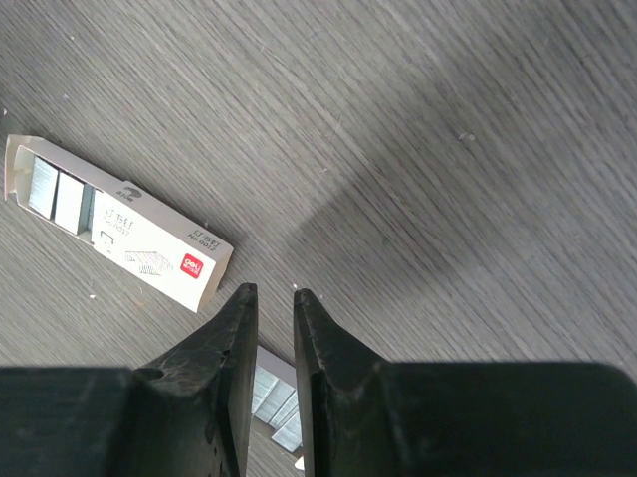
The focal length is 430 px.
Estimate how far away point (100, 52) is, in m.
0.16
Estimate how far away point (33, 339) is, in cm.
25.5
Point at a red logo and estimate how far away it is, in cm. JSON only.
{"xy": [192, 265], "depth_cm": 16.7}
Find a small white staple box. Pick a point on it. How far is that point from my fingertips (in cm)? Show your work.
Where the fingertips would meet: pixel (273, 296), depth ~ 14.9 cm
Small white staple box: pixel (139, 233), depth ~ 16.9 cm
Ahead = object depth - fingertip depth = 16.9 - 14.9 = 2.0 cm
Right of the fingertips ~ -5.3 cm
Down from the fingertips ~ -2.2 cm
Total distance = sqrt(ahead**2 + right**2 + down**2) = sqrt(2.0**2 + (-5.3)**2 + (-2.2)**2) = 6.1 cm
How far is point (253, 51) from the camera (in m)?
0.14
